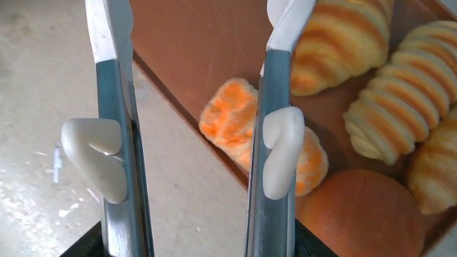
A robot computes the horizontal offset from the round brown bun at [363, 225] to the orange roll at [238, 119] in image pixels, with x increasing rightward. Is that offset negative or positive? Answer: negative
If the image is turned a quarter turn clockwise, does the round brown bun at [363, 225] end up lower or higher than the orange roll at [238, 119]? Answer: lower
Is more or less of the fake bread at [345, 35] found on the photo's left half than on its right half? Answer: less
Looking from the bottom of the picture upward, is the orange roll at [238, 119] seen later than the round brown bun at [363, 225]? Answer: yes
